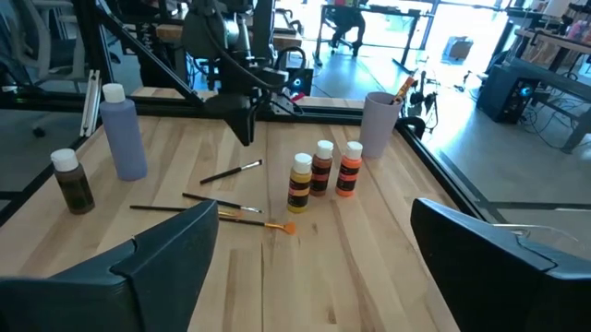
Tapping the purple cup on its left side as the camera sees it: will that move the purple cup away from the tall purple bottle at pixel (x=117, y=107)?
Yes

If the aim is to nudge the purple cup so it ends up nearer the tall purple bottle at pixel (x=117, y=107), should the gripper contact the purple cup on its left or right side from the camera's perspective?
Right

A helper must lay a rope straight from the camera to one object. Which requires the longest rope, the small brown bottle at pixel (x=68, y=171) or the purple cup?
The purple cup

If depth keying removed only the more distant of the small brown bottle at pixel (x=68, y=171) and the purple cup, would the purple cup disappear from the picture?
Yes

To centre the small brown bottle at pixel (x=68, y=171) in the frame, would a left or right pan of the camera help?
Left

